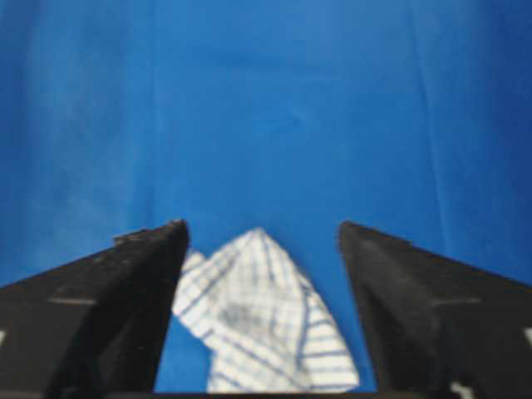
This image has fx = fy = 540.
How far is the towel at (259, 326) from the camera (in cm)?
46.5
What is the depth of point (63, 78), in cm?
54.6
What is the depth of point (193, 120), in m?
0.538
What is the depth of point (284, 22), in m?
0.580
